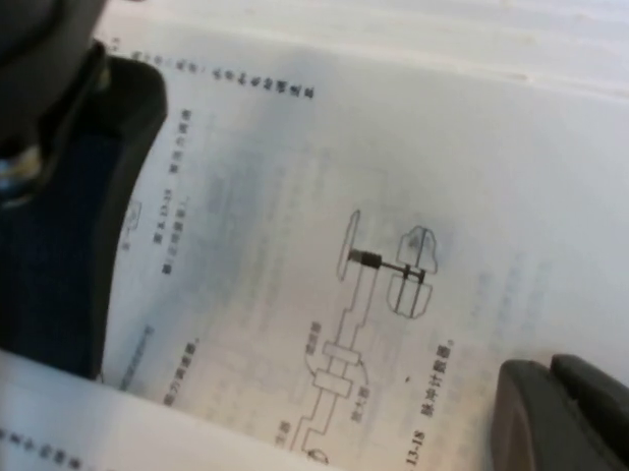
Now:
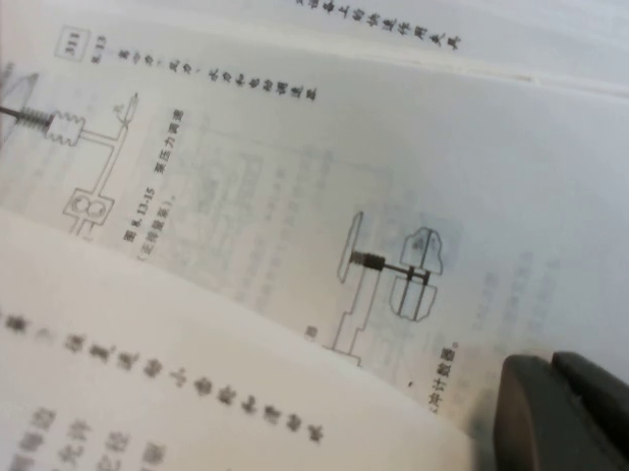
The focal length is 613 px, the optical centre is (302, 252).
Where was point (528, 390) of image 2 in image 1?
on the gripper
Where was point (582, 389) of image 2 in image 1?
on the gripper
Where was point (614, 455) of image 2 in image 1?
on the gripper
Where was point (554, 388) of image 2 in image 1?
on the gripper
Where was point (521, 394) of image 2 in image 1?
on the gripper
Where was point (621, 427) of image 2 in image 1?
on the gripper
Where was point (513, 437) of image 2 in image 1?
on the gripper
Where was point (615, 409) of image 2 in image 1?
on the gripper
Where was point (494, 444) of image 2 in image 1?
on the gripper
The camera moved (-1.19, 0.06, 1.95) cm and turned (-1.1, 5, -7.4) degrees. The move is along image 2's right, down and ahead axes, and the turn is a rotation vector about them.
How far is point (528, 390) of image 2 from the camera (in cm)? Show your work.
Match in image 1: it moves with the camera, so can't triangulate
Depth by eye ≈ 9.7 cm
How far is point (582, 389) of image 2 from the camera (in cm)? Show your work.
Match in image 1: it moves with the camera, so can't triangulate
Depth by eye ≈ 9.8 cm
